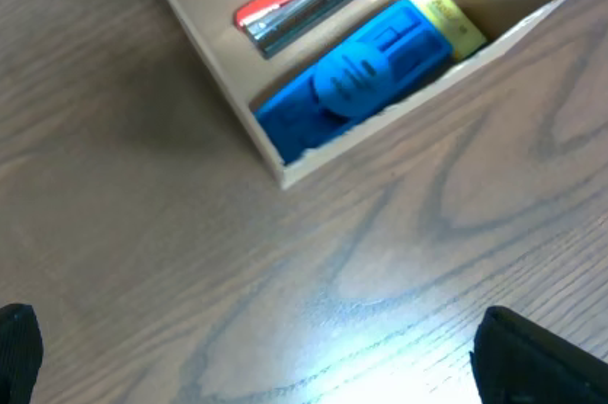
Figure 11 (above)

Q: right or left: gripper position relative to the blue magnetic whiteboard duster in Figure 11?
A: left
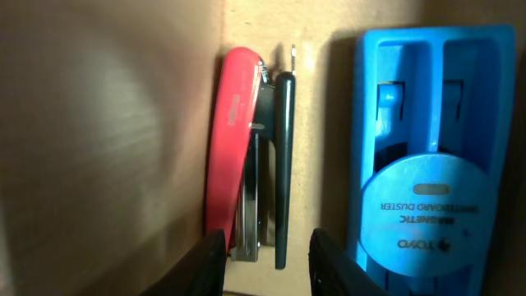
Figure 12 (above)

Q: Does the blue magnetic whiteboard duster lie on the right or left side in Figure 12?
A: right
